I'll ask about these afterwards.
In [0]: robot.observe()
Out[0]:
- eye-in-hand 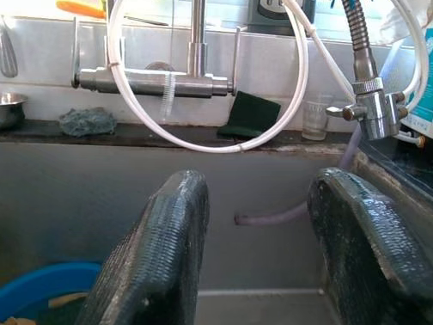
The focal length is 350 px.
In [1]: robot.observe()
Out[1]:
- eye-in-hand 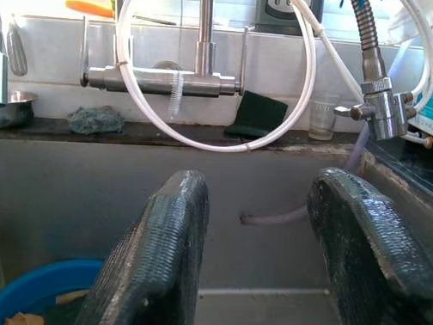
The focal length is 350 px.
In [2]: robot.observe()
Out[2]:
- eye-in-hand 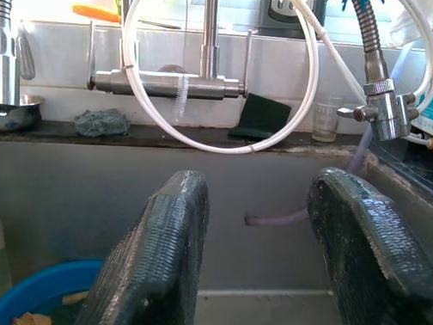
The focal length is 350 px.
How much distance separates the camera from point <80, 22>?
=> about 16.8 inches
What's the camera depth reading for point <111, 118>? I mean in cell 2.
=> about 16.7 inches
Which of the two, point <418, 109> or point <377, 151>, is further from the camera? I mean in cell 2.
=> point <377, 151>
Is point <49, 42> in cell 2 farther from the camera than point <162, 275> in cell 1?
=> yep
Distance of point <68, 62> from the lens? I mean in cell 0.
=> about 16.7 inches
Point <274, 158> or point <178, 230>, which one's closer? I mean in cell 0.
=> point <178, 230>
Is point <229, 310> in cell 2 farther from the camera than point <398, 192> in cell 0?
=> yep
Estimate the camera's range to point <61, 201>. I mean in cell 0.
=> about 16.7 inches
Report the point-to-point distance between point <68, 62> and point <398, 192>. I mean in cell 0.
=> about 15.8 inches
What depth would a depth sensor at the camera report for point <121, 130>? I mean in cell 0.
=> about 16.9 inches
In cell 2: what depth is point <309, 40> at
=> about 17.5 inches
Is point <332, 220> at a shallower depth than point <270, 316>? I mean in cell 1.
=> yep
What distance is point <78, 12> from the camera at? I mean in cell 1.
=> about 17.3 inches
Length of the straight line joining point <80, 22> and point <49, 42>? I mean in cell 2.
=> about 1.8 inches
